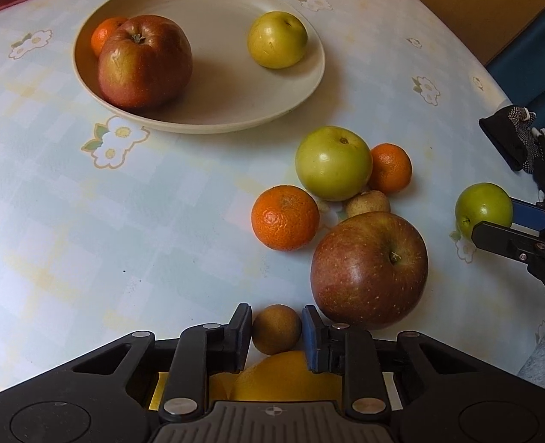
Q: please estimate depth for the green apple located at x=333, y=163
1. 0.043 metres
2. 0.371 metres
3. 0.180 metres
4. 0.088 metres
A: 3.
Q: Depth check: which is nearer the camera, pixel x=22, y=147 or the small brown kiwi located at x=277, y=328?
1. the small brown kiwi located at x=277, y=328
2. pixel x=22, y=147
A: 1.
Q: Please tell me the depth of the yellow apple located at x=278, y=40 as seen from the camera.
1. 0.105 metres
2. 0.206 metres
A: 2.
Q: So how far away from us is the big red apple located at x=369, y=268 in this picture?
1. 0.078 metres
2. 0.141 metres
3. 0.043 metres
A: 2.
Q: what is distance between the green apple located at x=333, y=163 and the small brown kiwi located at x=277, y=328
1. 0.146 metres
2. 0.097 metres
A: 2.
